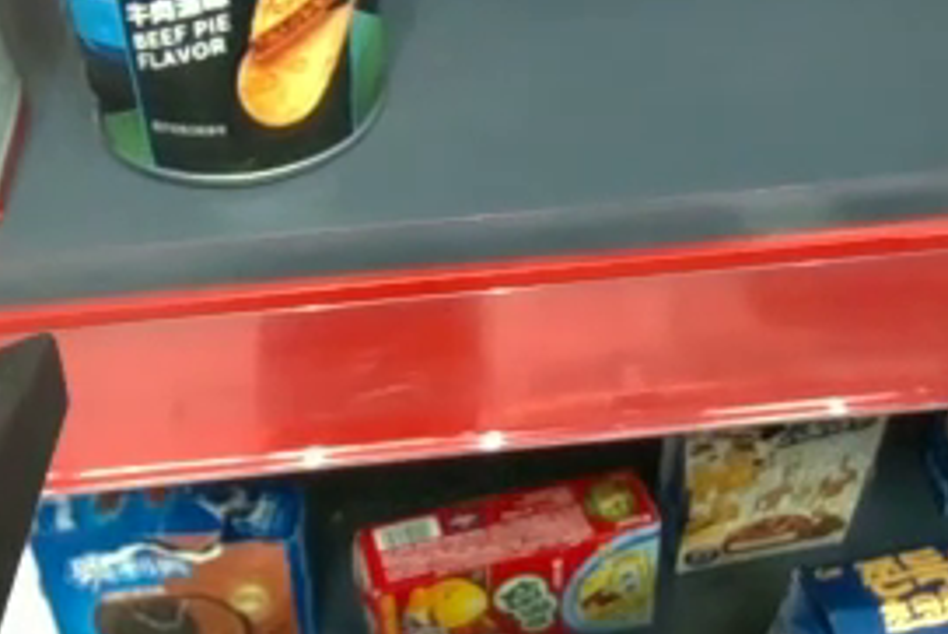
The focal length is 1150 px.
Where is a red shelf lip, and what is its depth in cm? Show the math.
Location: (697, 331)
Edges: (458, 272), (475, 450)
Size in pixels = √((475 − 458)² + (450 − 272)²) = 179 px
Physical size ≈ 3.8 cm
Distance from the camera = focal length × physical size ÷ size in pixels = 1150 × 3.8 ÷ 179 = 24.4 cm
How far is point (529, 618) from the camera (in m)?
0.603
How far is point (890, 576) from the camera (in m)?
0.475
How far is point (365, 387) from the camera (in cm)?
23.8
